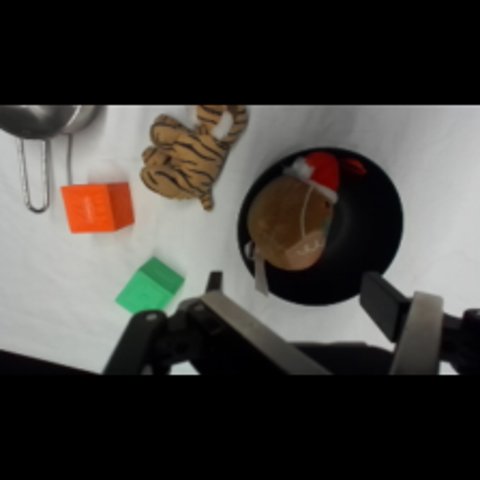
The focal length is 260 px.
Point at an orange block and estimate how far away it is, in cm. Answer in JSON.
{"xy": [91, 208], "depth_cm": 29.7}
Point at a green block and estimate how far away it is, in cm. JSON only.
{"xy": [153, 286], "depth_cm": 31.8}
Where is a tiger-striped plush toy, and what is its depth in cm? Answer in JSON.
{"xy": [183, 163], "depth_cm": 26.9}
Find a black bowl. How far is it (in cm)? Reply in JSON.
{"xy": [367, 228], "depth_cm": 31.5}
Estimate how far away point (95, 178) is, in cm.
33.8
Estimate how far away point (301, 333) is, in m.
0.378
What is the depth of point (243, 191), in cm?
33.2
